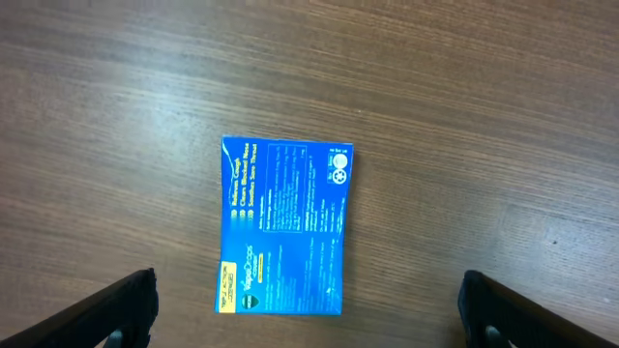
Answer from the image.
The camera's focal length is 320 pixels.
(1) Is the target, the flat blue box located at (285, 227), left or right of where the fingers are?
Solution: left
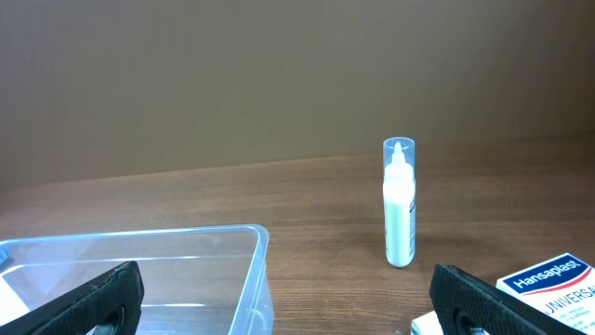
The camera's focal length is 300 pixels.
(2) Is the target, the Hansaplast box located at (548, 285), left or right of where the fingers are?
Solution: right
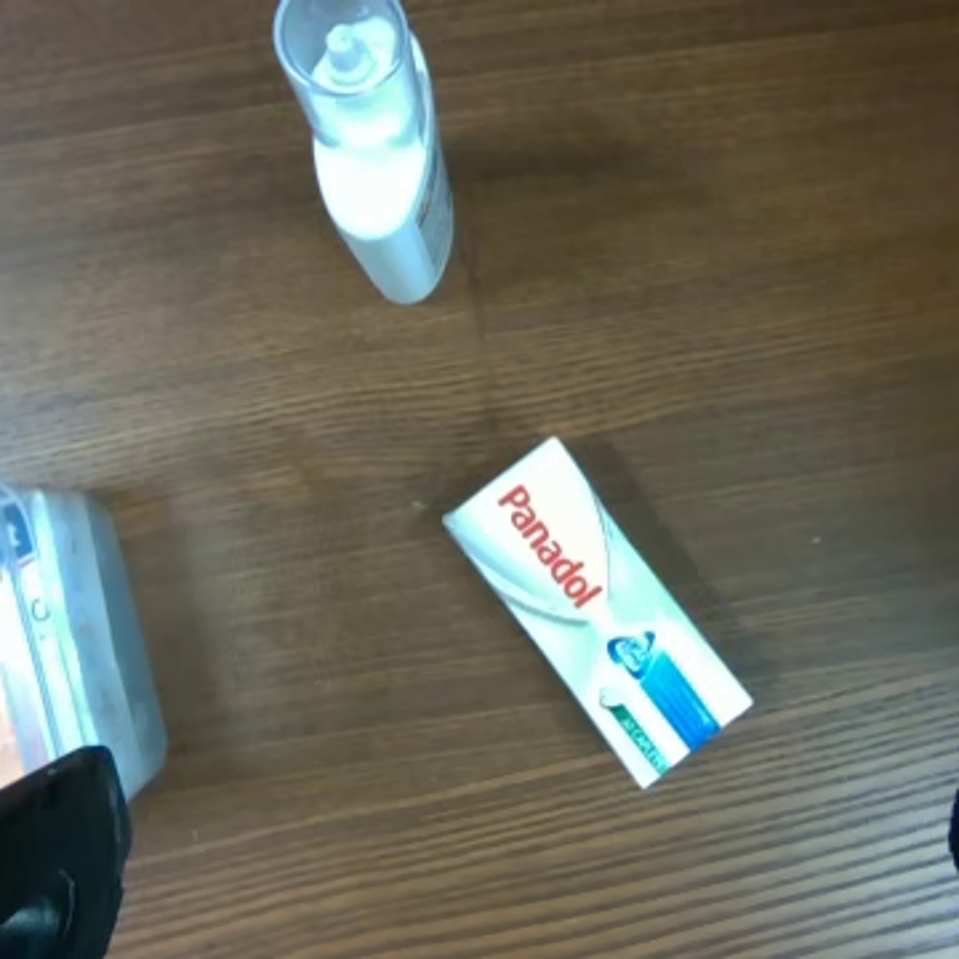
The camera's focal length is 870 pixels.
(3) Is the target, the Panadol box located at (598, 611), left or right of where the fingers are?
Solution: right
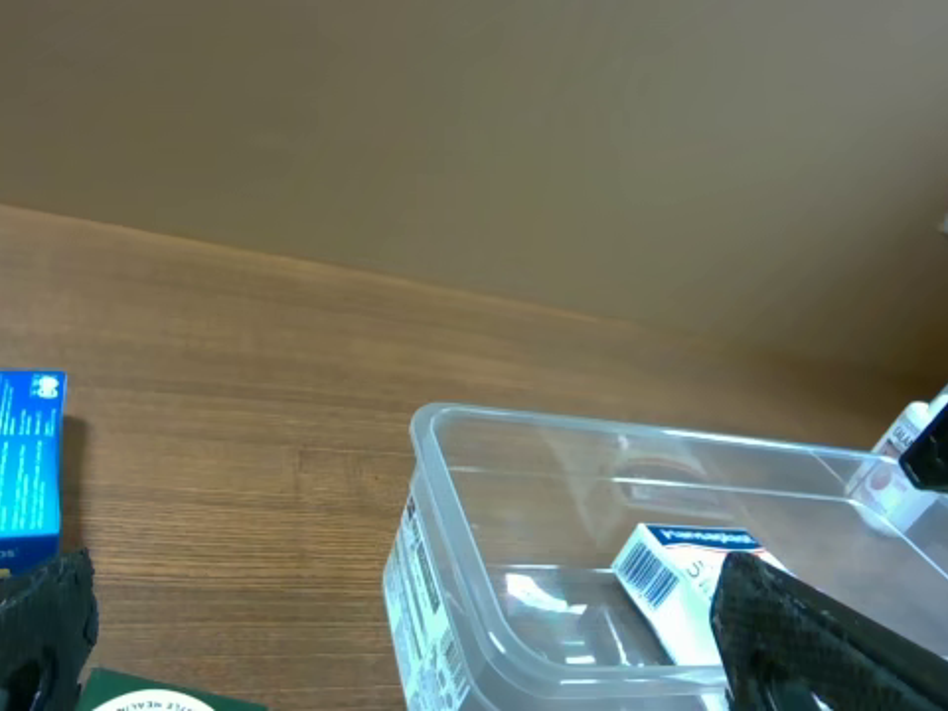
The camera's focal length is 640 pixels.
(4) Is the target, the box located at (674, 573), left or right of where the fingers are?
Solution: right
